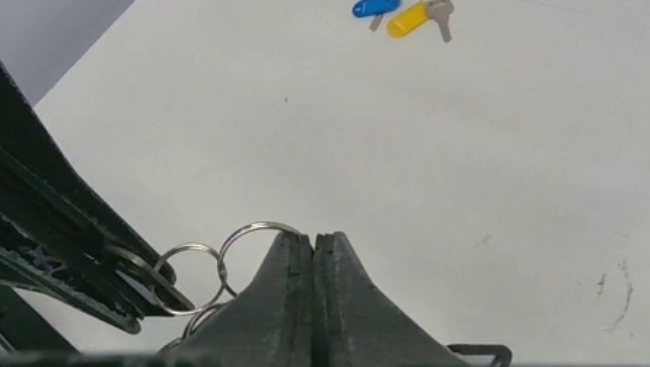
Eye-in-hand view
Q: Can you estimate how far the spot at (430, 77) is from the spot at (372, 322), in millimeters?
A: 459 mm.
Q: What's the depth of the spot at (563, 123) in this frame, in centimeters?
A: 46.1 cm.
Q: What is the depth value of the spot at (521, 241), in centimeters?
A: 42.4 cm.
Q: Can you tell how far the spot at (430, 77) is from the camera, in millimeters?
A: 527 mm.
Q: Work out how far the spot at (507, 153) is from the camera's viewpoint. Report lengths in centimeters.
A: 46.3 cm.
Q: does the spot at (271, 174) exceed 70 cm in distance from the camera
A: No.
